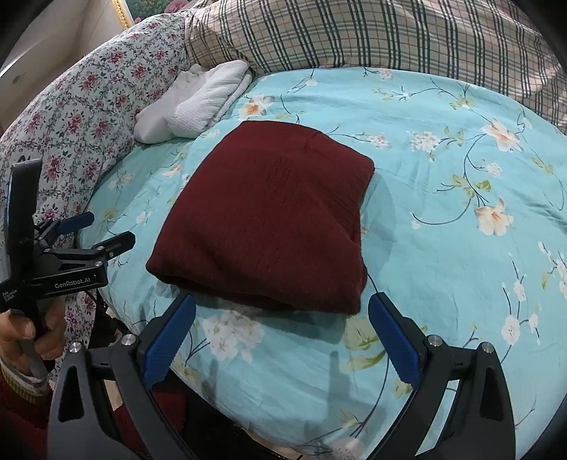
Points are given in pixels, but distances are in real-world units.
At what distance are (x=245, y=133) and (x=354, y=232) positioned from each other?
0.21 m

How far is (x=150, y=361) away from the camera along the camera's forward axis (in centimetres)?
6.1

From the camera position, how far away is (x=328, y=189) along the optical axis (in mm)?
201

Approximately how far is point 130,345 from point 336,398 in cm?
16.2

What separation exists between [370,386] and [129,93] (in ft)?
2.63

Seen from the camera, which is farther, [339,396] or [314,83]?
[314,83]

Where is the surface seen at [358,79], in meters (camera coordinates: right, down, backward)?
(0.189, -0.373, -0.410)

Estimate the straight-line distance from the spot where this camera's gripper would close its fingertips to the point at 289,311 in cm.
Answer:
7.4

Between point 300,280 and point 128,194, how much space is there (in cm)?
49.0

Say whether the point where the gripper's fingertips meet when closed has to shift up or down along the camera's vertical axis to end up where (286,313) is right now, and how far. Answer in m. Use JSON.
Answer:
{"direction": "down", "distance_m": 0.039}

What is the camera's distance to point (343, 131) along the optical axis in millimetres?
347

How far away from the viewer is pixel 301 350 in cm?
17.1

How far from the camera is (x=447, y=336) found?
0.13 meters

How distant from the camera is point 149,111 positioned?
0.53 meters

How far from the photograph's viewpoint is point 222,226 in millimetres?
190

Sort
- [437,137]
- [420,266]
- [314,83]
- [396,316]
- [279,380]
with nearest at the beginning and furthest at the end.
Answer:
[396,316] → [279,380] → [420,266] → [437,137] → [314,83]

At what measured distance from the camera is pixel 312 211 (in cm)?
18.7

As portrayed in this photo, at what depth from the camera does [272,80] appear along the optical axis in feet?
1.69

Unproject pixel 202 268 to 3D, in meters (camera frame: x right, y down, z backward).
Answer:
(-0.072, 0.033, -0.189)

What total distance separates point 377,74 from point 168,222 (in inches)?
21.64

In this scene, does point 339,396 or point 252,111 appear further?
point 252,111

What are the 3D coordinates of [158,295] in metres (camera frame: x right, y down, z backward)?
(-0.158, 0.082, -0.241)

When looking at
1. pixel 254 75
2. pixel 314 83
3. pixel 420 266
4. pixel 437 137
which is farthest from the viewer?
pixel 254 75

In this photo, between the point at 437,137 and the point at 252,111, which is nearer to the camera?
the point at 437,137

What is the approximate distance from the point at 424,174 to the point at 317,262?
237mm

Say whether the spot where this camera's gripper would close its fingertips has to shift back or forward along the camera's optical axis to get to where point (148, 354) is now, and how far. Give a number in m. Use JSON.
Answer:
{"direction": "back", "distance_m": 0.068}

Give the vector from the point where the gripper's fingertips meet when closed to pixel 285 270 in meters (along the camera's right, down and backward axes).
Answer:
(0.002, -0.009, -0.028)
